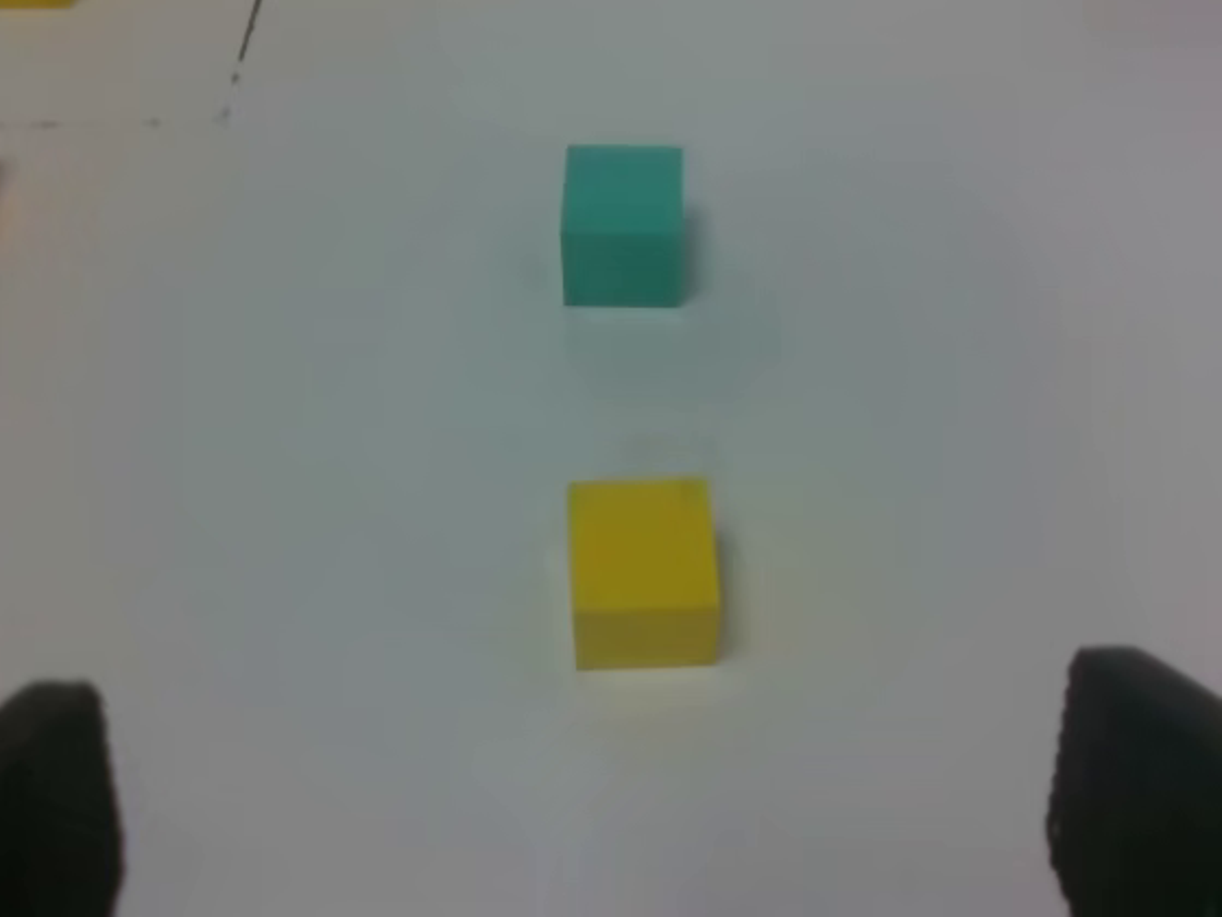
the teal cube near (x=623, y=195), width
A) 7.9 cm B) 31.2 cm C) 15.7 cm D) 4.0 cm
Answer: D
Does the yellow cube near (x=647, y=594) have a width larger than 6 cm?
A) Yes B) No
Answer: B
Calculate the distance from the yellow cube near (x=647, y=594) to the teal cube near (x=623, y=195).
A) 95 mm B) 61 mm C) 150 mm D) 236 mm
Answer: C
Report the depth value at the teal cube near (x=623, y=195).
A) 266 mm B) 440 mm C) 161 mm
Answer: B
